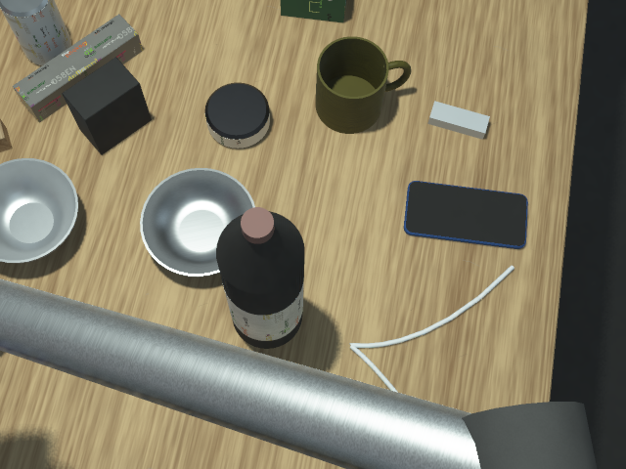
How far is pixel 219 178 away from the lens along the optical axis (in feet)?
3.60

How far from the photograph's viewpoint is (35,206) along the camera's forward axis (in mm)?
1105

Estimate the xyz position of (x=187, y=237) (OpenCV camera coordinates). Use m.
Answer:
(-0.161, 0.004, 1.094)

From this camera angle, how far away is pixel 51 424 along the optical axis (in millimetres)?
1012

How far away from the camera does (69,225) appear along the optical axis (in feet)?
3.53

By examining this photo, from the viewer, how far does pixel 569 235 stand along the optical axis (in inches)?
81.24

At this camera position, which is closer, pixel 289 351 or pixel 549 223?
pixel 289 351

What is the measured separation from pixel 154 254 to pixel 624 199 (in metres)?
1.43

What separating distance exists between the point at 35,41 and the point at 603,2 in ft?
5.54

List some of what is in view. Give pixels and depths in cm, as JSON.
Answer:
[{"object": "box", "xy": [108, 106], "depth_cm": 105.7}, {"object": "bowl", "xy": [34, 209], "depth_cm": 110.4}, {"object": "can", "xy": [238, 115], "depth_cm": 112.3}, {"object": "mug", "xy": [353, 77], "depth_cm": 118.3}]

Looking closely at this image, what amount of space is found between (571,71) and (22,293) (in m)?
0.89

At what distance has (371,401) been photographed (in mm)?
425

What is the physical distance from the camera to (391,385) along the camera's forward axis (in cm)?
103.1

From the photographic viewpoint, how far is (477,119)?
114.8 centimetres

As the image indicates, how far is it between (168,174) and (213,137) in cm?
7.8

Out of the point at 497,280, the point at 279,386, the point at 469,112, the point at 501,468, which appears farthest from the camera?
the point at 469,112

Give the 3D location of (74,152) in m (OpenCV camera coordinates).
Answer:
(-0.317, -0.109, 1.138)
